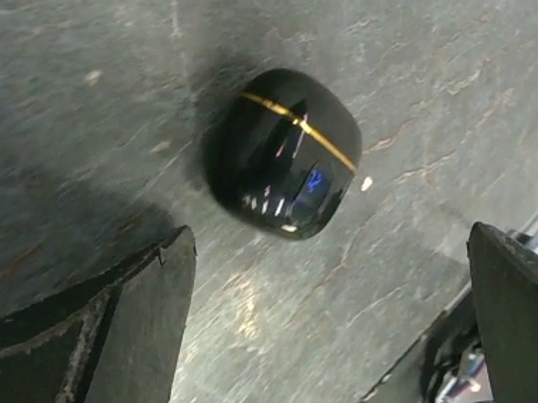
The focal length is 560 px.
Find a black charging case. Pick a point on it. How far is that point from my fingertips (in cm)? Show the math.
Where the fingertips would meet: pixel (331, 241), depth ≈ 14.9 cm
Black charging case: pixel (283, 154), depth ≈ 14.1 cm
Forward = object depth - fingertip depth = 14.1 - 14.9 = -0.8 cm
Right of the fingertips ≈ -1.2 cm
Down from the fingertips ≈ -2.3 cm
Total distance = sqrt(forward^2 + right^2 + down^2) = sqrt((-0.8)^2 + (-1.2)^2 + (-2.3)^2) = 2.7 cm
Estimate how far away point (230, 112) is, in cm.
14.7
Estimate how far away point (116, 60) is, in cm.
11.8
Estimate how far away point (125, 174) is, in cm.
13.0
